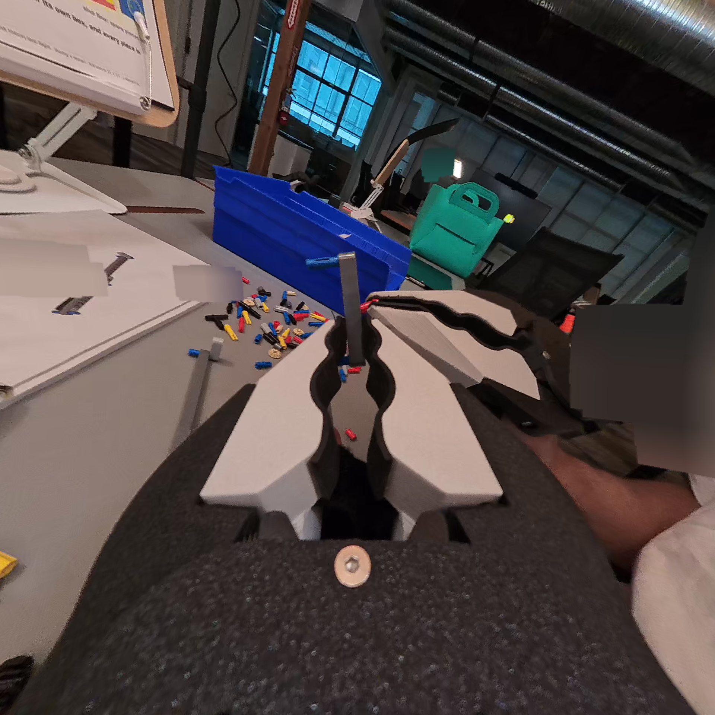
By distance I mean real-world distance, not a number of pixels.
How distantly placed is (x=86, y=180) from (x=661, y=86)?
5.88 metres

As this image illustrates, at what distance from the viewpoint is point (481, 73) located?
4.77 m

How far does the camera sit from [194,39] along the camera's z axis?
3.76 meters

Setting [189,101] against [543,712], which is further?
[189,101]

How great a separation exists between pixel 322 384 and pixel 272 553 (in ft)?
0.18

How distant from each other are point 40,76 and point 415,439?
431 millimetres

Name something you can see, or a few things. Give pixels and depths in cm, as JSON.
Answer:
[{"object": "open instruction booklet", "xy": [77, 329], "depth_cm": 22.2}, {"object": "grey counter", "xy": [116, 445], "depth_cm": 17.5}, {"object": "blue pin", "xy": [321, 262], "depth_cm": 14.4}, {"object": "blue bin", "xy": [301, 236], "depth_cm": 41.3}, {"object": "dark grey beam", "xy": [350, 301], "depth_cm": 14.4}]

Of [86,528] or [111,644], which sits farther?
[86,528]

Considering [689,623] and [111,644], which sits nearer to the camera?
[111,644]

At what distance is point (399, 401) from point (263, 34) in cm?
691.6

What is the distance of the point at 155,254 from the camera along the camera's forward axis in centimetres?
35.4

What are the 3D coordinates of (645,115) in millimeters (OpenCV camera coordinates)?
(3750, -3145, 3900)

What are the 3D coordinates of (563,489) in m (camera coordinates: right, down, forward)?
(0.045, 0.029, 0.066)

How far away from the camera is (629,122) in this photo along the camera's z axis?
13.100 ft

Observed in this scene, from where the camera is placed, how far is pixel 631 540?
25.0 centimetres

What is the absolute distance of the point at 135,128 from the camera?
376.9cm

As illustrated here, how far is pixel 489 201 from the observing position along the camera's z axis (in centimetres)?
115.9

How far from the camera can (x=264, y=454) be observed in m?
0.07
